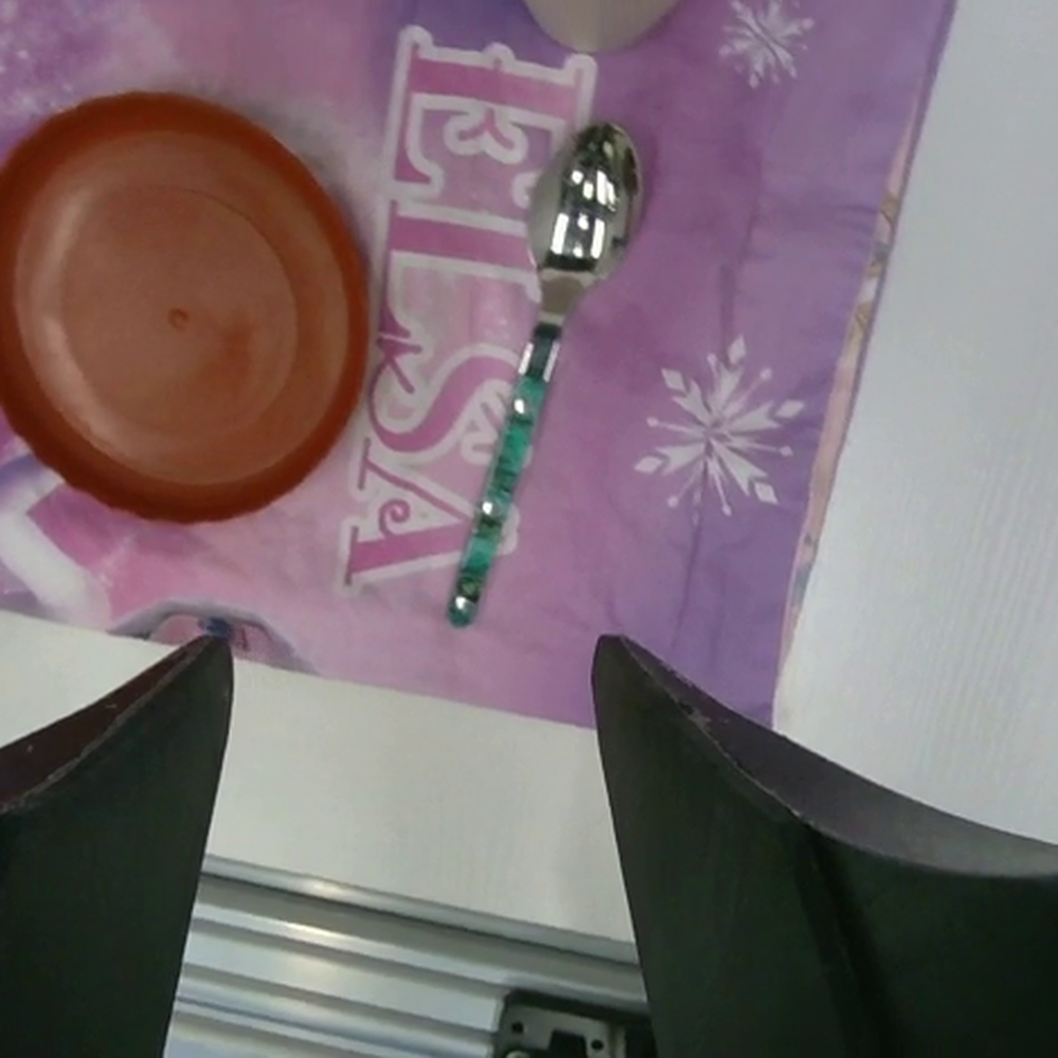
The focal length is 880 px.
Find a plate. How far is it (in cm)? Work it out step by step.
Position in the image: (169, 277)
Endpoints: (167, 95), (167, 517)
Span in the image = 517 - 95 = 422 px
Physical span ≈ 17.3 cm
Distance from the camera = focal length * physical span / span in the image = 880 * 17.3 / 422 = 36.1 cm
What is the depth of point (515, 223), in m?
0.351
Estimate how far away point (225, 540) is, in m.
0.400
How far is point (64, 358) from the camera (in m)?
0.388
